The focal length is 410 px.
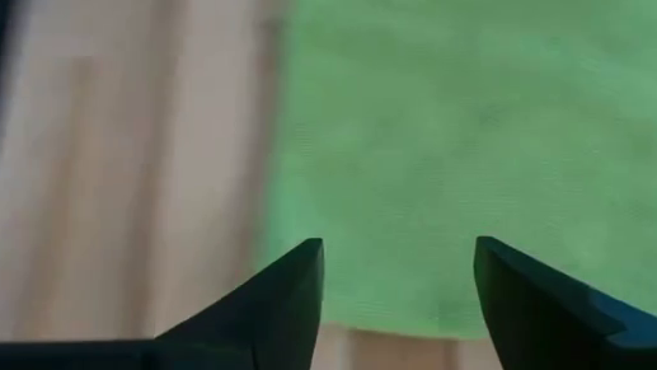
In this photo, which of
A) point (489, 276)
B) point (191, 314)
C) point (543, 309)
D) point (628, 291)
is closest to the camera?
point (543, 309)

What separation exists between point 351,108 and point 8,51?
0.192 m

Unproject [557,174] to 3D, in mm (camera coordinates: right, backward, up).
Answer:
(95, -164, 4)

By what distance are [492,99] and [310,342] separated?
0.135 meters

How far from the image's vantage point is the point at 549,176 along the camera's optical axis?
16.4cm

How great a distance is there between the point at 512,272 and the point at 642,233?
0.114 m

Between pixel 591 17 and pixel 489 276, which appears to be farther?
pixel 591 17

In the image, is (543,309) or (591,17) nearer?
(543,309)

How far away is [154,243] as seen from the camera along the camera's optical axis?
7.69 inches

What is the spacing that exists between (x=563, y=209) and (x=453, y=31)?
0.309 ft

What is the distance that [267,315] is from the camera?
0.067 m

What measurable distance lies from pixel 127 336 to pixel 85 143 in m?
0.096

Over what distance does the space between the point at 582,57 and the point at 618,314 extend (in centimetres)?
15.0

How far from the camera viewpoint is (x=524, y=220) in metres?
0.162

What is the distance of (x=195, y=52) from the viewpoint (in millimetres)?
212

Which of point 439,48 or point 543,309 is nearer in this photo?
point 543,309

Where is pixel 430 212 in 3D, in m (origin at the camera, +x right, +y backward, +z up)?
(0.043, -0.171, -0.012)

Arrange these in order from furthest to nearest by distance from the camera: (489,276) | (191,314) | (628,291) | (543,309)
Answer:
1. (191,314)
2. (628,291)
3. (489,276)
4. (543,309)

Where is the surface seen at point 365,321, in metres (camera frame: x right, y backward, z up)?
(0.015, -0.168, -0.055)

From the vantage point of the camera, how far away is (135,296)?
0.192 meters

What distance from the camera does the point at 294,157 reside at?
0.627ft

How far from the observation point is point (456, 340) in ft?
0.523

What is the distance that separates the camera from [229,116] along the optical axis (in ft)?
0.661
